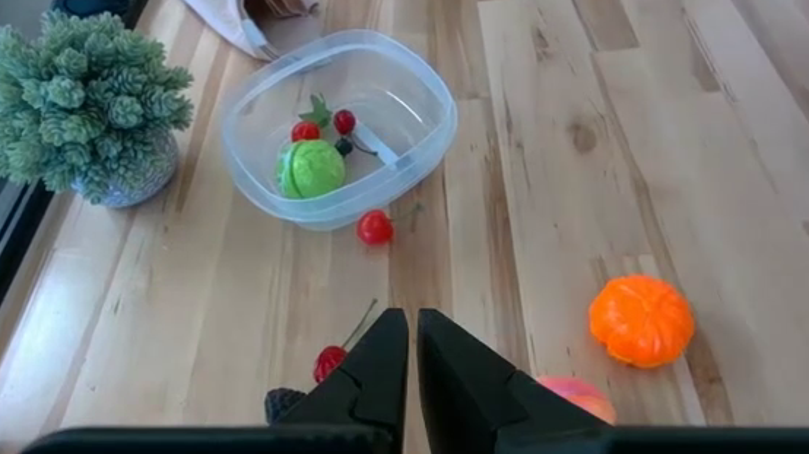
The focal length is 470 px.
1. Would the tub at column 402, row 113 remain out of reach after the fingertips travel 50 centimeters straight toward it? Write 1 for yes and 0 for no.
0
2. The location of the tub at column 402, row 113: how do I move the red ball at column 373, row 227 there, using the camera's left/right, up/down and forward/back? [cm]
right 3, up 11, forward 8
